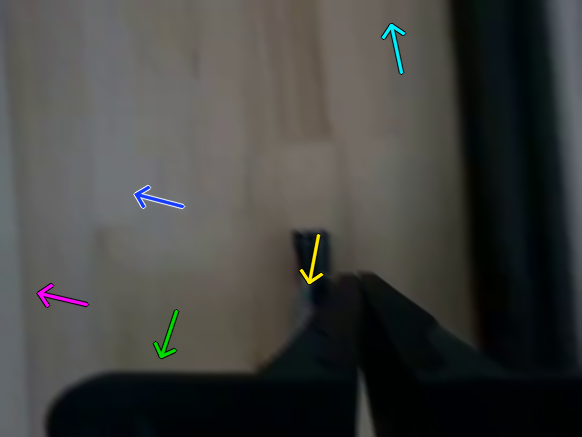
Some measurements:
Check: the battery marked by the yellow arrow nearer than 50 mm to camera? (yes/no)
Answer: no
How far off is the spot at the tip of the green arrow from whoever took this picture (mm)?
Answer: 115
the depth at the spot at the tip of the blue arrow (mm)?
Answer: 116
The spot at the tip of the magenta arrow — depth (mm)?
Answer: 116
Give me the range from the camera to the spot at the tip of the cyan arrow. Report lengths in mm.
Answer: 116
